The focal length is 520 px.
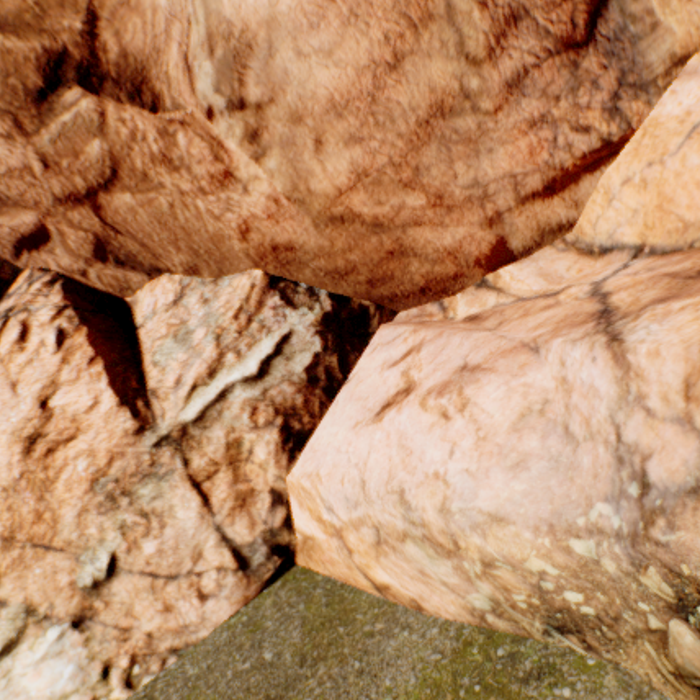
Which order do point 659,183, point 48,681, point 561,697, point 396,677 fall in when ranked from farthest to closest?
point 48,681
point 659,183
point 396,677
point 561,697

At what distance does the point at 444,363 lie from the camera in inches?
255

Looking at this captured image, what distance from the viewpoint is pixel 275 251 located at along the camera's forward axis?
7.80 metres

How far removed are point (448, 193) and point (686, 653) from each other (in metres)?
5.81

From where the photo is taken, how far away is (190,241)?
7780 mm

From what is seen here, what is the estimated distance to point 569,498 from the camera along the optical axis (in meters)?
4.20

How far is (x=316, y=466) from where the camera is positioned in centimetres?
682

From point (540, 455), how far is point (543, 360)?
1.13 meters

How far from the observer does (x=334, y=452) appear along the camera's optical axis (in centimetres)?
676

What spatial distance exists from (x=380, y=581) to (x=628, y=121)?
6.68 metres

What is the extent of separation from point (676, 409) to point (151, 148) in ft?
21.8

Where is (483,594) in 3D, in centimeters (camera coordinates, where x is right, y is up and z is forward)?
(132, -242, 484)

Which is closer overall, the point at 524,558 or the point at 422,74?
the point at 524,558

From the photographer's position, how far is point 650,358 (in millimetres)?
3720

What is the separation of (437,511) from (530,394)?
1524 mm

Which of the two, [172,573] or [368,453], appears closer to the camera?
[368,453]

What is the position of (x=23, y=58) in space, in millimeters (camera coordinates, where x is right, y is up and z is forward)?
(-3661, 3297, 6876)

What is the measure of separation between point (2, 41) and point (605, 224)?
7573mm

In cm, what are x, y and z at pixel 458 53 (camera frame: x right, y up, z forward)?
(129, 337, 619)

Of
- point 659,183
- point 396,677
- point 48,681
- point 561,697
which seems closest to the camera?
point 561,697

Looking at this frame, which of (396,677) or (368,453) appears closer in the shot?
(396,677)

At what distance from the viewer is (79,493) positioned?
701cm

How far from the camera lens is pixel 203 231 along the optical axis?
25.1 ft
